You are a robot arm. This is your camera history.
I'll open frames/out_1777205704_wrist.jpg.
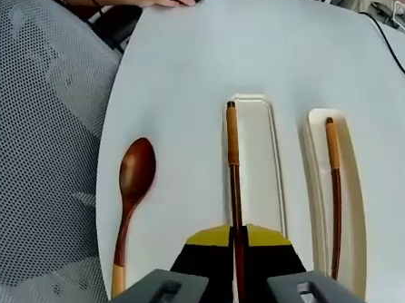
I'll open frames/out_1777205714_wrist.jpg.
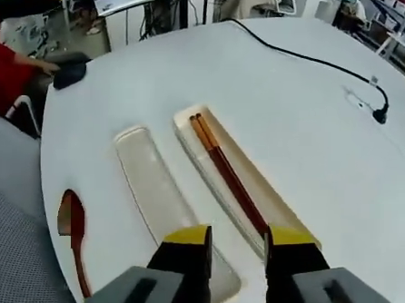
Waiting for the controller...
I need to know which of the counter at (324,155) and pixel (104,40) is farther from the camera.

Pixel (104,40) is the farther one.

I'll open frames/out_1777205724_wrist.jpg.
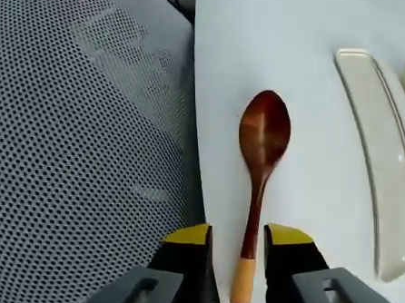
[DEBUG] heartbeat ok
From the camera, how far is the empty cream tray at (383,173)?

Around 10.9cm.

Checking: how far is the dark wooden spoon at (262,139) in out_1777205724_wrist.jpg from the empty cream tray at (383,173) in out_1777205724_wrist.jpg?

Approximately 11.5cm.

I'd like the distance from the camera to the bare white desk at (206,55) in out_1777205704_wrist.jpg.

Looks like 24.0cm.

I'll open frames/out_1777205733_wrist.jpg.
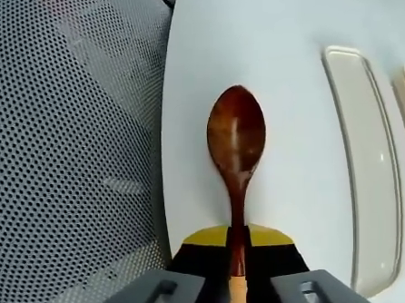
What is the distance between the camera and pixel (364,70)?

The camera is 12.7cm from pixel (364,70).

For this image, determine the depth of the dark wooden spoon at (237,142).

Roughly 12.6cm from the viewpoint.

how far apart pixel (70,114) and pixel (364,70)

Best guess: 25.6cm.

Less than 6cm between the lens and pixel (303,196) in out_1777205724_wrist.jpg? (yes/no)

No

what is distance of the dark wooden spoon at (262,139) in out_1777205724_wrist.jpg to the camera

Roughly 13.9cm.

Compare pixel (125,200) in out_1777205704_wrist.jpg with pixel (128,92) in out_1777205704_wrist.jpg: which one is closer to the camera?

Pixel (125,200) in out_1777205704_wrist.jpg.

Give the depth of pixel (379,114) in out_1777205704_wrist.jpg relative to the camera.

19.0cm from the camera.

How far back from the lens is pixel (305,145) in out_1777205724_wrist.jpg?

It's about 13.9cm away.

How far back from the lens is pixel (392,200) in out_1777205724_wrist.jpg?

Looks like 9.9cm.

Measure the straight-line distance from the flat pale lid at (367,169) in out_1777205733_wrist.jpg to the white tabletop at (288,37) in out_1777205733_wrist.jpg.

That's roughly 14.4cm.

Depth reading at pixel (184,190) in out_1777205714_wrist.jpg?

The camera is 21.8cm from pixel (184,190) in out_1777205714_wrist.jpg.

